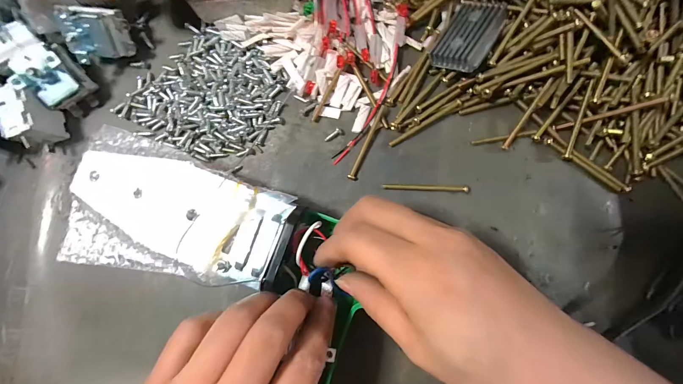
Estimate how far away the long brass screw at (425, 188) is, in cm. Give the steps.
Opposite edges: (381, 187), (470, 189)
Actual size ≈ 6.2 cm
Apparent size = √((470 - 381)² + (189 - 187)²) = 89 px
Focal length ≈ 290 px
Distance from the camera = focal length · actual size / apparent size = 290 · 6.2 / 89 = 20.2 cm
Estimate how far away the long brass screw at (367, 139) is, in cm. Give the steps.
Opposite edges: (383, 105), (350, 180)
Actual size ≈ 5.8 cm
Apparent size = √((383 - 350)² + (180 - 105)²) = 82 px
Distance from the camera = focal length · actual size / apparent size = 290 · 5.8 / 82 = 20.5 cm
